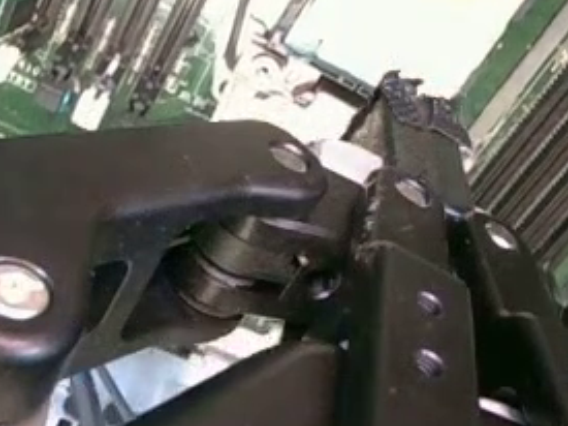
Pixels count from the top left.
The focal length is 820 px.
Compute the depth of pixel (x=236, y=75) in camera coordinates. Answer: Estimated at 210 mm.
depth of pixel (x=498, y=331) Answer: 103 mm, roughly.
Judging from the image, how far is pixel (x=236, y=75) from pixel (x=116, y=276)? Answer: Roughly 120 mm in a straight line.
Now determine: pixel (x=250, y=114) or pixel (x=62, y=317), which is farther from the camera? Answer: Pixel (x=250, y=114) is deeper.
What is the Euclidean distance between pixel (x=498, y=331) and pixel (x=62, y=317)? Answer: approx 56 mm
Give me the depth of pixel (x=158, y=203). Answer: Maybe 93 mm.
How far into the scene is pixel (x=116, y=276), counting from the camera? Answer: It's 98 mm away.
